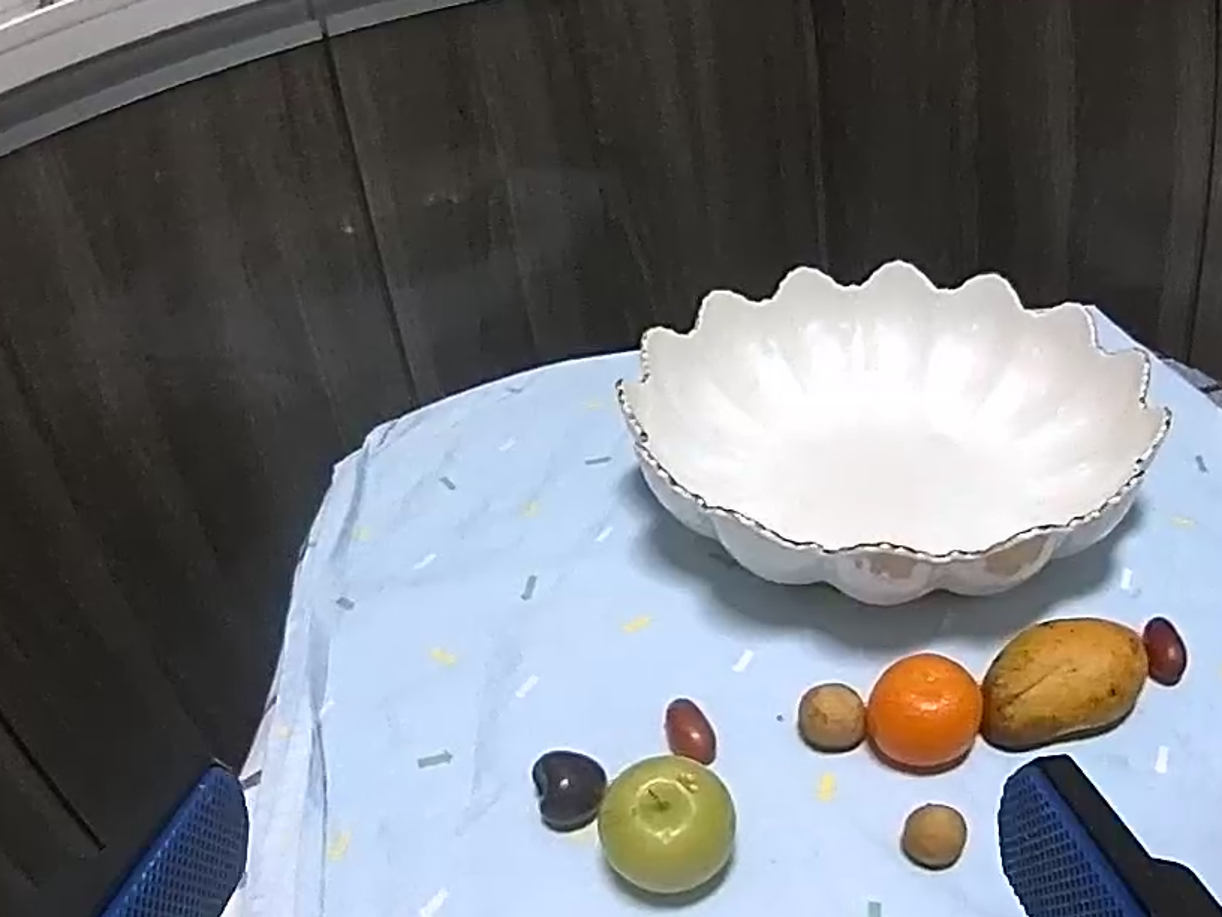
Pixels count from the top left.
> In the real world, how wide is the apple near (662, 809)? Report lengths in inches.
2 in
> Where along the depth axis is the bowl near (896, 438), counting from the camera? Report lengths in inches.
21 in
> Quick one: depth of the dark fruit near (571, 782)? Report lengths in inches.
13 in
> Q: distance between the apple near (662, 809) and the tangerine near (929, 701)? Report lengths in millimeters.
111 mm
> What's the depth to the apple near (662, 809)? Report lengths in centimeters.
30 cm
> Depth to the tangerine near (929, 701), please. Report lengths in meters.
0.33 m
